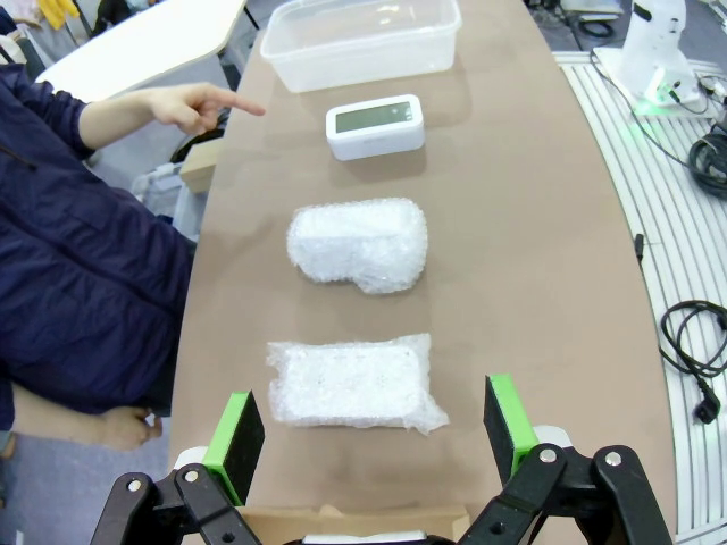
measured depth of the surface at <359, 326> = 47.6 cm
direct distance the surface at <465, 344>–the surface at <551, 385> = 10.7 cm
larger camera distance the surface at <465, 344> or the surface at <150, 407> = the surface at <150, 407>
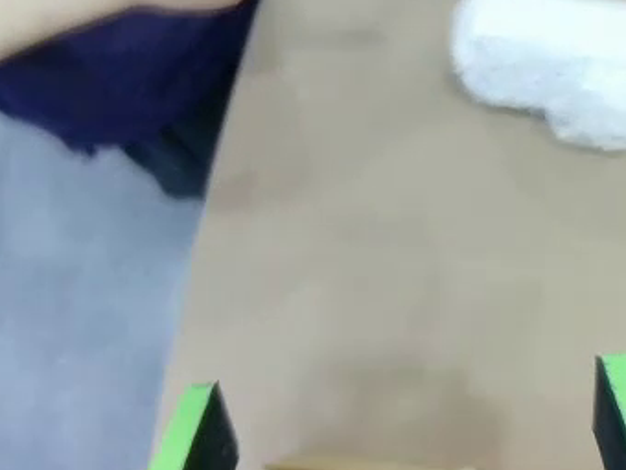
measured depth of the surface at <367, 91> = 51.1 cm
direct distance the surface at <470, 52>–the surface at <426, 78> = 7.7 cm
